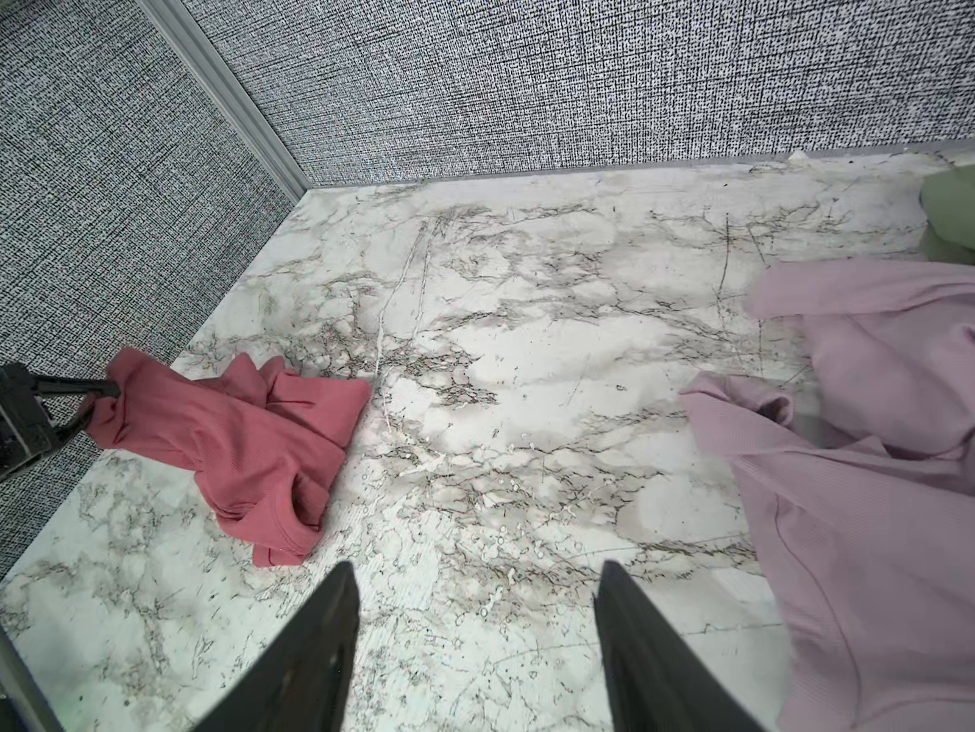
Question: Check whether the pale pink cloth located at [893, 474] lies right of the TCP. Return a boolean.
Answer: true

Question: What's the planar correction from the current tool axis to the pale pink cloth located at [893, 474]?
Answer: right 8.4 in, down 2.3 in

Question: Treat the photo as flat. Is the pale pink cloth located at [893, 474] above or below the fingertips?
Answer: above

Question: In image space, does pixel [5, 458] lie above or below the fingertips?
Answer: above

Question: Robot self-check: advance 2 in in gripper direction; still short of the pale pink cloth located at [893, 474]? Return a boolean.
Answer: true

